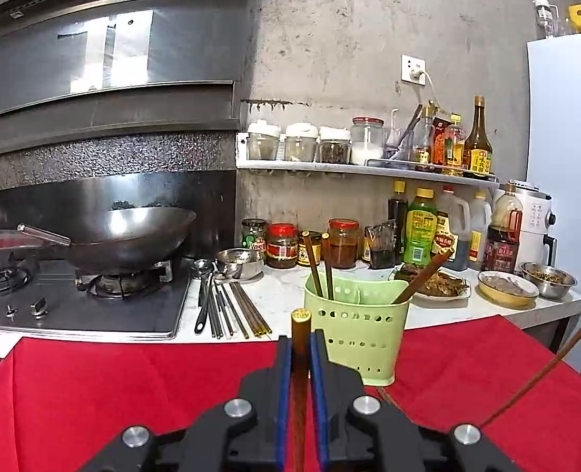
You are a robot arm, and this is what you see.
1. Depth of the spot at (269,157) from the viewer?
31.5 inches
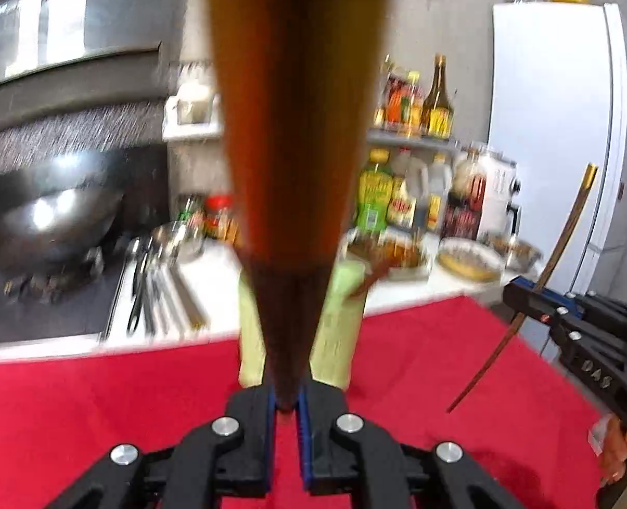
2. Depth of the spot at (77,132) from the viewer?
23.0 inches
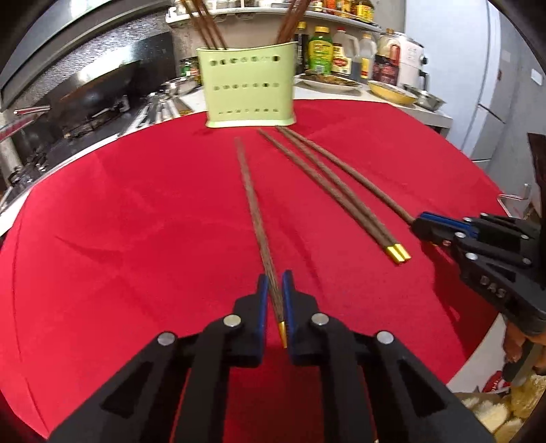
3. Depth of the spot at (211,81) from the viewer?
9.5 inches
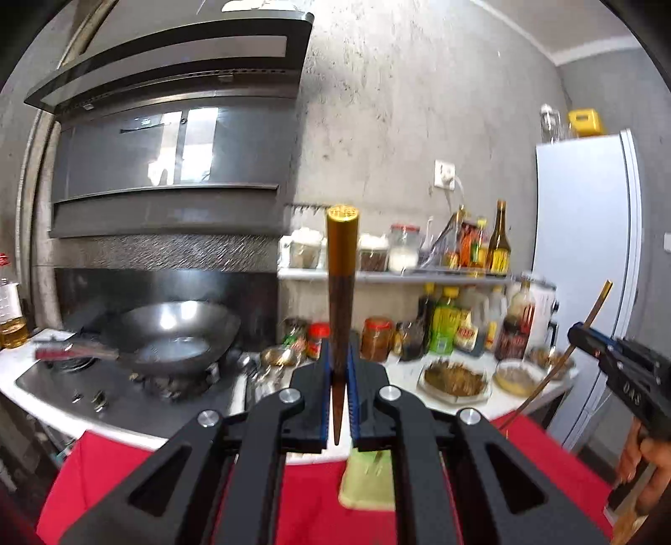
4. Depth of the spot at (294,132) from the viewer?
25.9 inches
